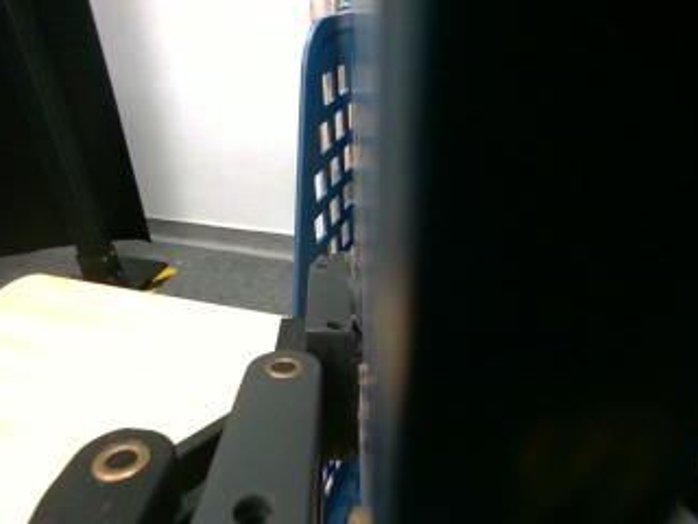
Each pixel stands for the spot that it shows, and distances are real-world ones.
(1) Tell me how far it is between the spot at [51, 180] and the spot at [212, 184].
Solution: About 19 inches.
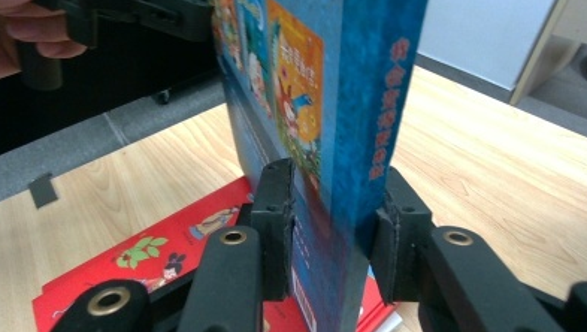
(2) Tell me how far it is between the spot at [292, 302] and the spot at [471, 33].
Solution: About 62 inches.
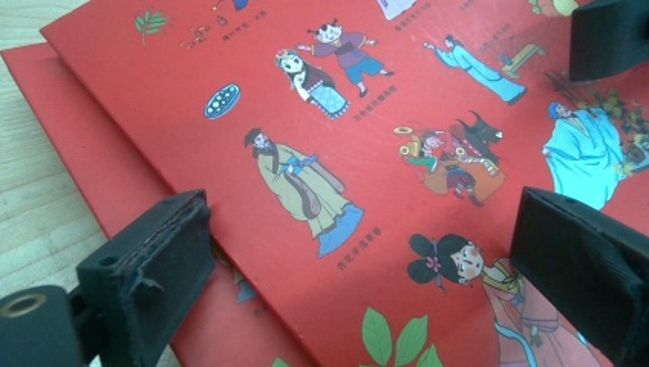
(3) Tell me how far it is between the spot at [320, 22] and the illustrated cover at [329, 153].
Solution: About 2 inches.
